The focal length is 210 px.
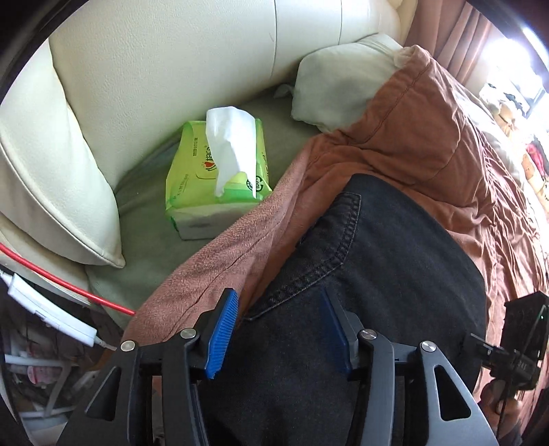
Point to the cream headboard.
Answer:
(165, 69)

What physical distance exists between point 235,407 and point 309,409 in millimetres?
48

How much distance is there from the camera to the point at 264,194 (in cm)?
16.8

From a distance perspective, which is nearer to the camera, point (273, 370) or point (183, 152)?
point (273, 370)

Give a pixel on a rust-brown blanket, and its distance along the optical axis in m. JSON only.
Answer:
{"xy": [412, 130], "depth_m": 0.220}

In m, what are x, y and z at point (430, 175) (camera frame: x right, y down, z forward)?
(0.227, -0.090, 0.236)

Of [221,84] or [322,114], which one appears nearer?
[221,84]

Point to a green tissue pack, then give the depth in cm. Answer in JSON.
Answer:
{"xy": [213, 175], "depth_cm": 16.1}

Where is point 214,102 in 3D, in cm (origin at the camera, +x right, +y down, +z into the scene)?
(-7.1, -15.9, 20.4)

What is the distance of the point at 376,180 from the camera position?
207mm

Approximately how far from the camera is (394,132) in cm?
23.3

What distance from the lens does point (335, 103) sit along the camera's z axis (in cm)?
25.2

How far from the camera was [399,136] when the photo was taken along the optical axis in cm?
23.2

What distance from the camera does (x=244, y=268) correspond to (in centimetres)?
16.0

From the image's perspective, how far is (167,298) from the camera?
12.4 cm

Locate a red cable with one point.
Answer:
[69, 285]

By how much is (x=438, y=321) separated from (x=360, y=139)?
25.0 centimetres

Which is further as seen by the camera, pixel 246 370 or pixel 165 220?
pixel 165 220

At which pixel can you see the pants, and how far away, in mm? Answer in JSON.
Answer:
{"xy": [371, 274], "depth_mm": 156}

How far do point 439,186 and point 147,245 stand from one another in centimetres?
38.5

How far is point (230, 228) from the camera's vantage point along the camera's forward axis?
0.15 meters

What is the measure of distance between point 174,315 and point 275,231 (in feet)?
0.34

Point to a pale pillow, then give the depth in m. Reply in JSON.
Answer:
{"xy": [343, 89], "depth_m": 0.238}
